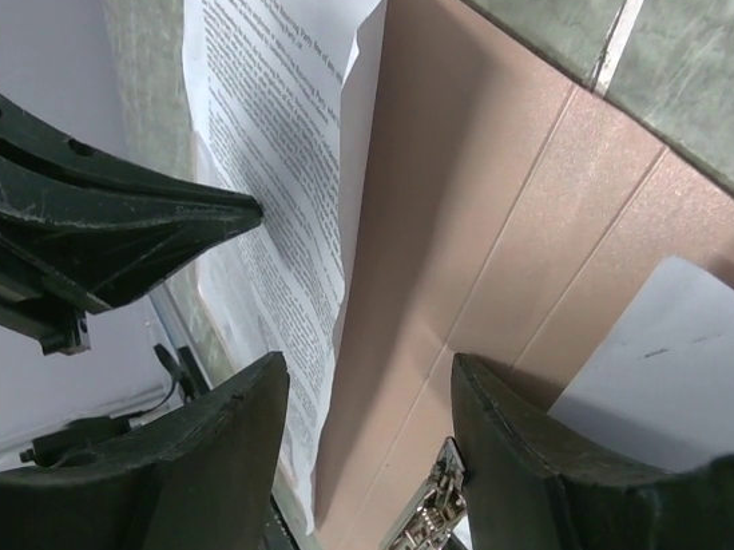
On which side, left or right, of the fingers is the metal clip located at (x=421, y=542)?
right
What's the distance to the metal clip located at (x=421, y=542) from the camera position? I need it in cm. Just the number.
17.1
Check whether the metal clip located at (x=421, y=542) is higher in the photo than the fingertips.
no
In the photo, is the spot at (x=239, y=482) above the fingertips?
no
